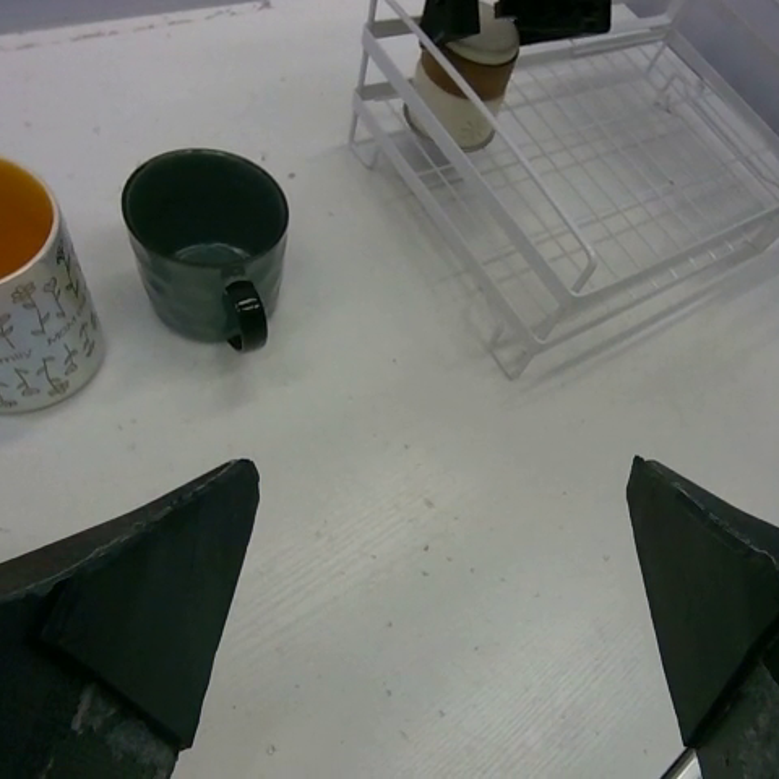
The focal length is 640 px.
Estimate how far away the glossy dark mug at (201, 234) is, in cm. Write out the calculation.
True span ~ 11.5 cm
Endpoints: (185, 335), (215, 150)
Span in pixels = sqrt((215 - 185)**2 + (335 - 150)**2) = 187 px
Distance = focal length * true span / span in pixels = 640 * 11.5 / 187 = 39.4 cm
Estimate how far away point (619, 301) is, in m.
0.540
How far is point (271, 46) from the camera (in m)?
0.564
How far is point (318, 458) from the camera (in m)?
0.400
